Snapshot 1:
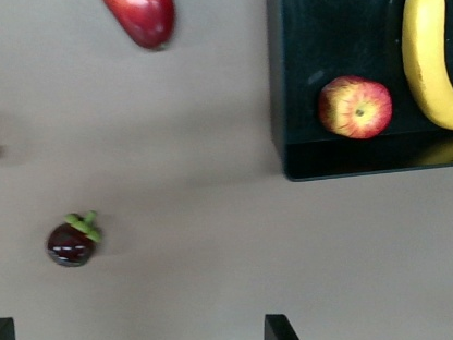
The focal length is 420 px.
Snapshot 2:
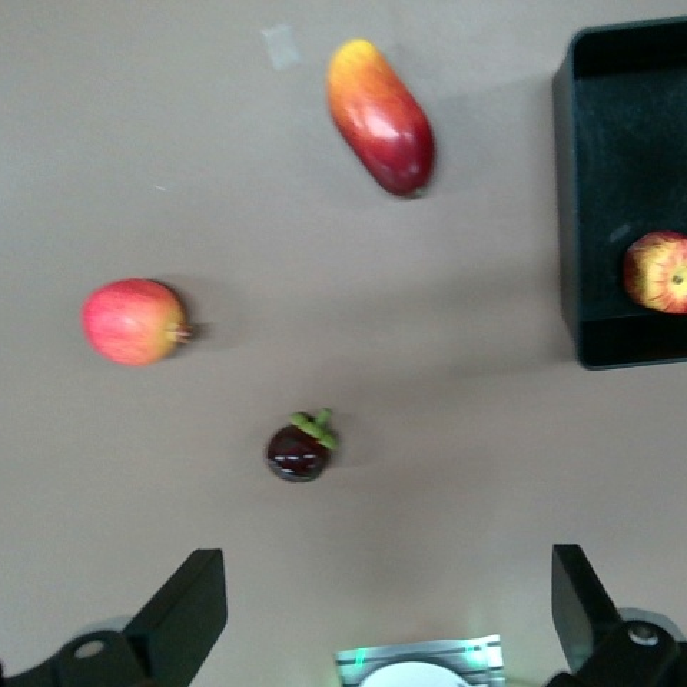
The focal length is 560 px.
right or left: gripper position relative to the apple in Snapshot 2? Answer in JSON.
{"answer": "left"}
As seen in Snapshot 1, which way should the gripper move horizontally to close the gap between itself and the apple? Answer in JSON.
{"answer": "right"}
